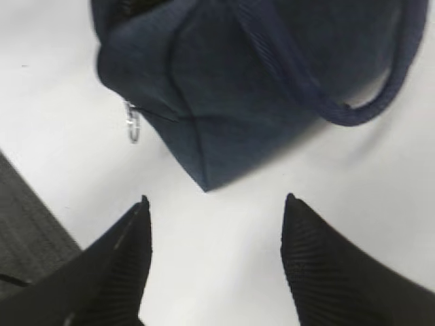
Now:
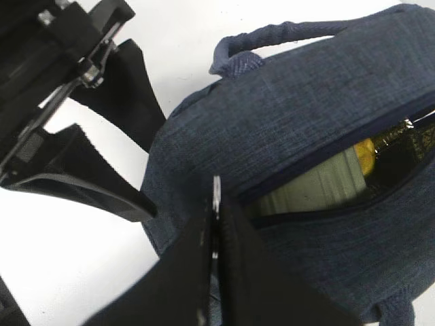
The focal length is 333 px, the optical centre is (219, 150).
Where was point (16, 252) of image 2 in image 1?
[31, 167]
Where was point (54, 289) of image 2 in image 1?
[67, 188]
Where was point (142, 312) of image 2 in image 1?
on the gripper
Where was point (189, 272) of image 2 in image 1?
on the gripper
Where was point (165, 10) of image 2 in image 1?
out of view
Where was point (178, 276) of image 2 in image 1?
on the gripper
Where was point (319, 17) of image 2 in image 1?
out of view
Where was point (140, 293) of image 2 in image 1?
on the gripper
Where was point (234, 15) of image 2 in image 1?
out of view
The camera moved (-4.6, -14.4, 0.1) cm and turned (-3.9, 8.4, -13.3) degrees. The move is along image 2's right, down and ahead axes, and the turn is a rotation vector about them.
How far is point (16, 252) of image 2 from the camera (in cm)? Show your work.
Match in image 1: (31, 167)
Lens distortion: small
Without the rotation = (31, 167) rotated by (3.9, -8.4, 13.3) degrees = (-36, 91)
Disparity in y = 91 - 252 = -161 px
Pixels from centre = 91 - 150 = -59 px
Depth = (focal length · move down - pixels from centre · move ahead) / disparity = (333 · (-14.4) - (-59) · 0.1) / (-161) = (-4795.2 - (-5.9)) / (-161) = -4789.3 / (-161) = 29.7 cm
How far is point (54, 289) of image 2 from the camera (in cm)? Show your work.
Match in image 1: (67, 188)
Lens distortion: small
Without the rotation = (67, 188) rotated by (3.9, -8.4, 13.3) degrees = (2, 123)
Disparity in y = 123 - 289 = -166 px
Pixels from centre = 123 - 150 = -27 px
Depth = (focal length · move down - pixels from centre · move ahead) / disparity = (333 · (-14.4) - (-27) · 0.1) / (-166) = (-4795.2 - (-2.7)) / (-166) = -4792.5 / (-166) = 28.9 cm
